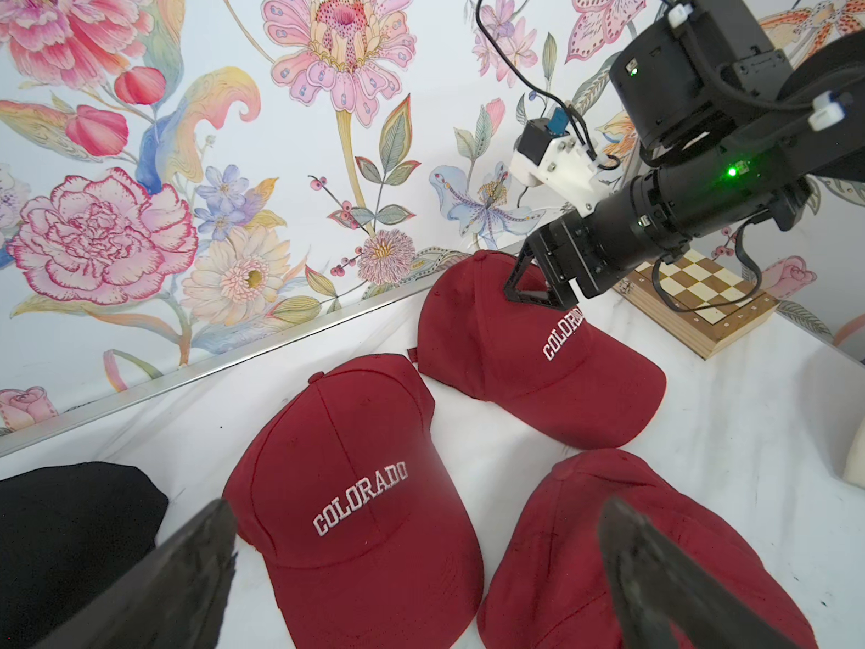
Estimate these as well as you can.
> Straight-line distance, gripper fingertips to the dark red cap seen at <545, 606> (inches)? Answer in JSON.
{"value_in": 7}
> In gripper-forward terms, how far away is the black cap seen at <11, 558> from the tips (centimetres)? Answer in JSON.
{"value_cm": 9}
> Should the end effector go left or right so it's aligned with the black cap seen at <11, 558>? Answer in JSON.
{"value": "left"}
